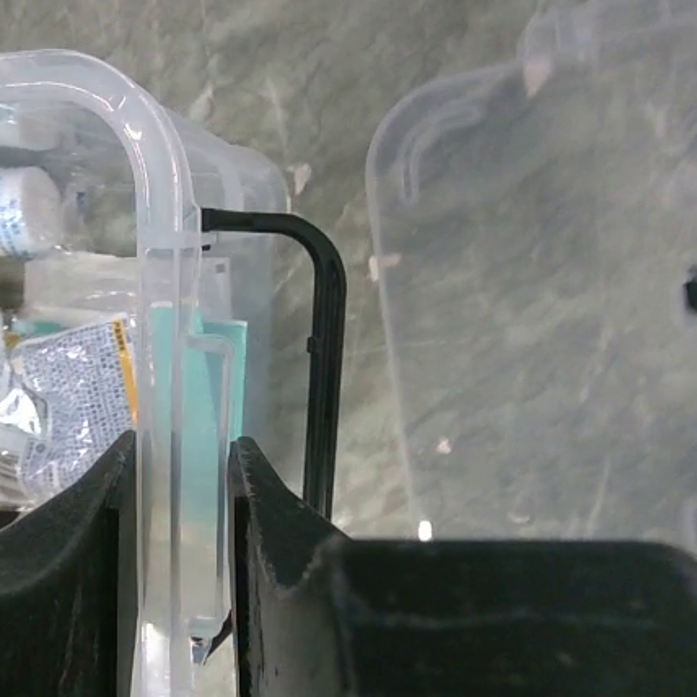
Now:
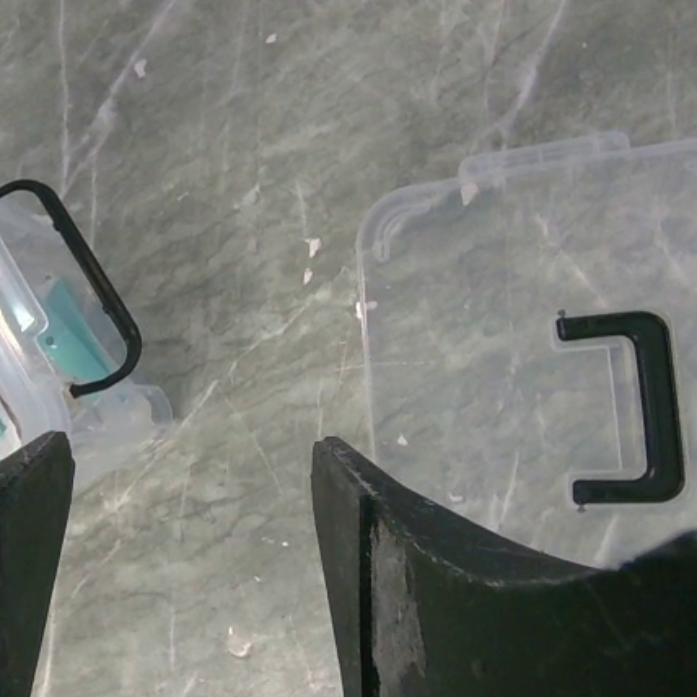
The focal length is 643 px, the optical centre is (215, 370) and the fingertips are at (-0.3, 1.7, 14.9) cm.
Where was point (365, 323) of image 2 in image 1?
[384, 287]
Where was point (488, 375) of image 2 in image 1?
[568, 353]
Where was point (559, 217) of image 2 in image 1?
[684, 104]
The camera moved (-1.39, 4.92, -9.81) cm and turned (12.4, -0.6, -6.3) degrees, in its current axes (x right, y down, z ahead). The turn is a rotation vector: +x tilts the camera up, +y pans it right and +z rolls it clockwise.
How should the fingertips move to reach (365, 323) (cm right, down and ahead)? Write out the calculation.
Match in image 1: (384, 287)
Lens distortion: small
Without the rotation = (384, 287) rotated by (-12.4, 0.6, 6.3) degrees = (391, 446)
Disparity in y = 446 - 323 = 123 px
Pixels from centre = 446 - 370 = 76 px
Depth = (focal length · move down - pixels from centre · move ahead) / disparity = (643 · 4.92 - 76 · (-9.81)) / 123 = (3163.56 - (-745.56)) / 123 = 3909.12 / 123 = 31.8 cm
Right of the camera = (x - centre x) · depth / focal length = (365 - 215) · 31.8 / 643 = 7.4 cm
Down from the camera = (y - centre y) · depth / focal length = (323 - 370) · 31.8 / 643 = -2.3 cm
From the fingertips = (right, down, depth) - fingertips = (7.4, -2.3, 31.8) - (-0.3, 1.7, 14.9) = (7.7, -4.0, 16.9) cm
Would closing now pinch that exact spot? no
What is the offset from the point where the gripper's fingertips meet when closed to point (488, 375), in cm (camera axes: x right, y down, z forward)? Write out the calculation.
Match in image 1: (568, 353)
Lens distortion: small
Without the rotation = (568, 353) rotated by (-12.4, 0.6, 6.3) degrees = (578, 535)
Disparity in y = 535 - 375 = 160 px
Pixels from centre = 535 - 370 = 165 px
Depth = (focal length · move down - pixels from centre · move ahead) / disparity = (643 · 4.92 - 165 · (-9.81)) / 160 = (3163.56 - (-1618.65)) / 160 = 4782.21 / 160 = 29.9 cm
Right of the camera = (x - centre x) · depth / focal length = (488 - 215) · 29.9 / 643 = 12.7 cm
Down from the camera = (y - centre y) · depth / focal length = (375 - 370) · 29.9 / 643 = 0.2 cm
From the fingertips = (right, down, depth) - fingertips = (12.7, 0.2, 29.9) - (-0.3, 1.7, 14.9) = (13.0, -1.5, 15.0) cm
Would closing now pinch that exact spot? no
